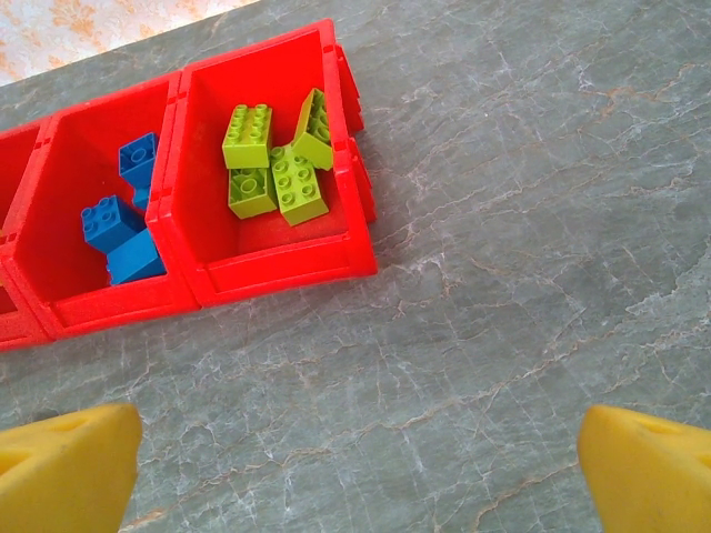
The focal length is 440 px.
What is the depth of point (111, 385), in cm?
31.3
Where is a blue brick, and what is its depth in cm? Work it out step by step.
Position in the image: (109, 222)
Opposite edges: (84, 239), (131, 207)
Size in pixels = √((131 - 84)² + (239 - 207)²) = 57 px
Real size ≈ 4.1 cm
Distance from the camera = focal length × real size / size in pixels = 440 × 4.1 / 57 = 31.6 cm
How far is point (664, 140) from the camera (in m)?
0.278
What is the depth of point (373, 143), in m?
0.346
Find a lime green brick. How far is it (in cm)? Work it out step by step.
Position in the image: (248, 138)
Opposite edges: (226, 136), (270, 136)
Size in pixels = 270 - 226 = 44 px
Real size ≈ 3.2 cm
Distance from the camera = focal length × real size / size in pixels = 440 × 3.2 / 44 = 32.0 cm
